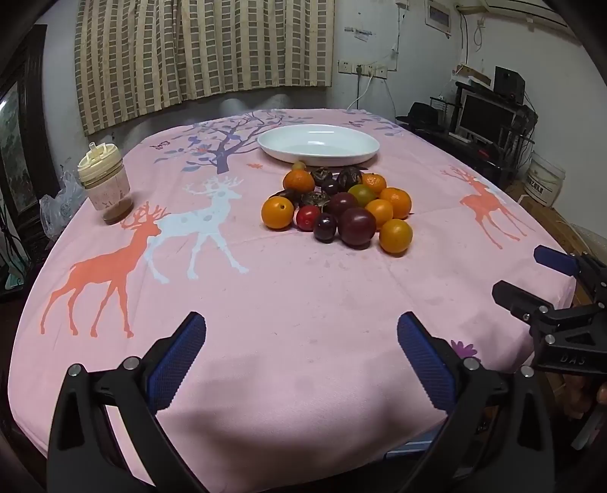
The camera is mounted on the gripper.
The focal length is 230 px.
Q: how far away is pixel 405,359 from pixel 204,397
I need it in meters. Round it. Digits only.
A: 0.15
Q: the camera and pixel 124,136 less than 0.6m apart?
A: no
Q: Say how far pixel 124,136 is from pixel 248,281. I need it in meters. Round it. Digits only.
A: 1.37
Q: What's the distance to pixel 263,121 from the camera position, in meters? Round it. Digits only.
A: 0.67
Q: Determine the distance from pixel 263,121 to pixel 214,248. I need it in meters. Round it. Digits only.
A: 0.59
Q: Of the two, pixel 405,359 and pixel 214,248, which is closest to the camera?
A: pixel 405,359
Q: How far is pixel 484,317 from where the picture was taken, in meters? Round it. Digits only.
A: 0.17
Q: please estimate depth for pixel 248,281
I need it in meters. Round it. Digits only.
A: 0.21
